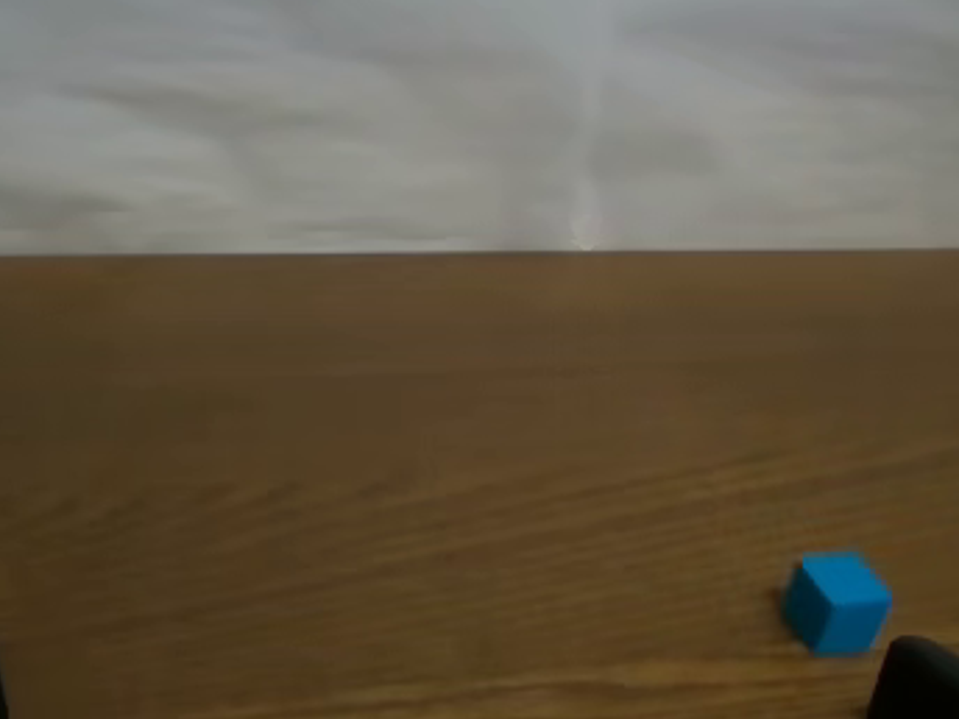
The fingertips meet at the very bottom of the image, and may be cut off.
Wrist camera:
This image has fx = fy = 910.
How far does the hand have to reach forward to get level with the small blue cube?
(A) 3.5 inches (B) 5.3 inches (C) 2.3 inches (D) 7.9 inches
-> D
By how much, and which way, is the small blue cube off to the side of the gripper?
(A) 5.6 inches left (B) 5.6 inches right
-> B
